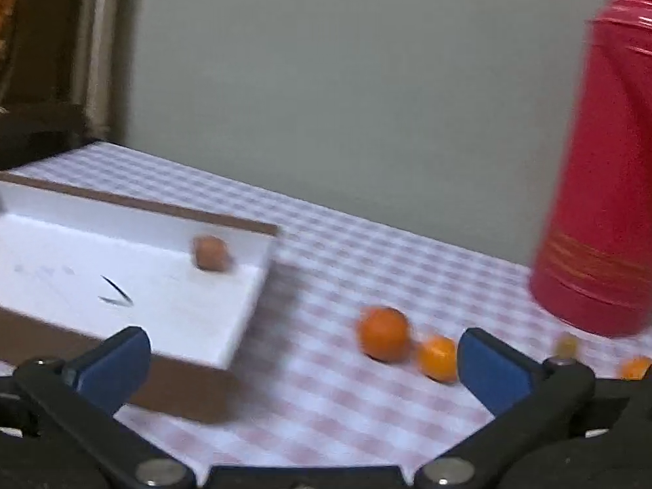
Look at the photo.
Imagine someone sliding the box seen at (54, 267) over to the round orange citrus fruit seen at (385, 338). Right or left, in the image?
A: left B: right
B
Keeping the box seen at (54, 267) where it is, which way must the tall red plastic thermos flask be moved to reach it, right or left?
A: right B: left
B
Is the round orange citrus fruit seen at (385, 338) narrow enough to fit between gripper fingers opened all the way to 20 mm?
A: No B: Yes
A
